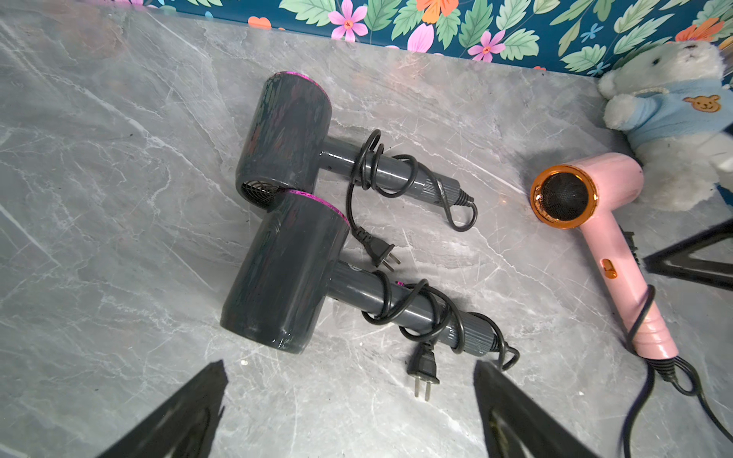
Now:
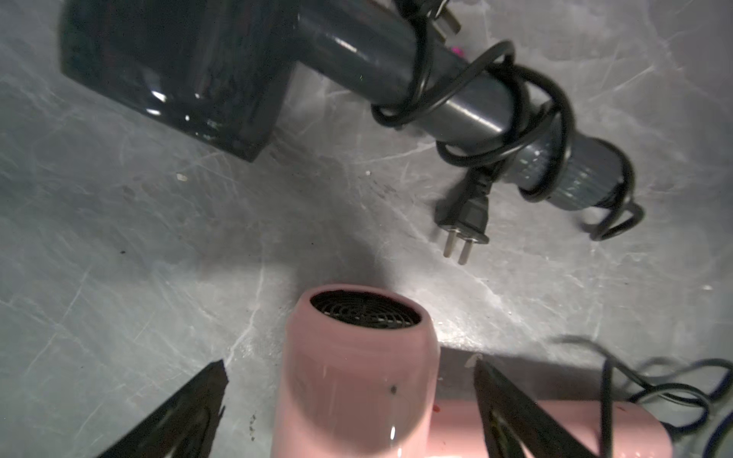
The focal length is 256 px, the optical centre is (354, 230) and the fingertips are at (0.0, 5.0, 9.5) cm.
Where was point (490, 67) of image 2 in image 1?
[418, 292]
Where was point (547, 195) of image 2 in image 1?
[462, 349]
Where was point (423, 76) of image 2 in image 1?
[388, 300]
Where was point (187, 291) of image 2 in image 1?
[239, 453]
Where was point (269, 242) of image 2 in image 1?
[300, 402]
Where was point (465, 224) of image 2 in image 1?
[423, 372]
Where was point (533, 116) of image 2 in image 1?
[441, 313]
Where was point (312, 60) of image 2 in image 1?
[332, 295]
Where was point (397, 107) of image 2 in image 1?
[377, 315]
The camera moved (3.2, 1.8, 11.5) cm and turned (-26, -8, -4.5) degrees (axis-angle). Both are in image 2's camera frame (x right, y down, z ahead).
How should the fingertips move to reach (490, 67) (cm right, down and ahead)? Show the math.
Match in image 1: (418, 292)
Lens distortion: small, but non-square pixels can throw off triangulation
Depth by eye ≈ 11.6 cm
Right of the camera ≈ 6.2 cm
Down from the camera ≈ -6.9 cm
Offset = (right, down, depth) - fingertips = (6.2, -6.9, 11.6) - (0.0, 5.0, 9.5) = (6.2, -11.9, 2.1) cm
If I closed now, would that point be between the fingertips? no
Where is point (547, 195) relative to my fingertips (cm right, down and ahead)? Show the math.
Match in image 1: (462, 349)
Lens distortion: small
With the camera's turn undone = (462, 349) rotated by (26, 8, 4.5) degrees = (488, 237)
Shift in x = 488 - 547 = -59 px
Pixels from centre = 488 - 354 = 134 px
Depth = (focal length * move right - pixels from centre * move ahead) / shift = (256 * 3.2 - 134 * 11.5) / (-59) = (819.2 - 1541) / (-59) = -721.8 / (-59) = 12.2 cm
Right of the camera = (x - centre x) * depth / focal length = (547 - 354) * 12.2 / 256 = 9.2 cm
Down from the camera = (y - centre y) * depth / focal length = (195 - 230) * 12.2 / 256 = -1.7 cm
Offset = (right, down, depth) - fingertips = (9.2, -1.7, 12.2) - (0.0, 5.0, 9.5) = (9.2, -6.7, 2.7) cm
If I closed now, would that point be between the fingertips? no
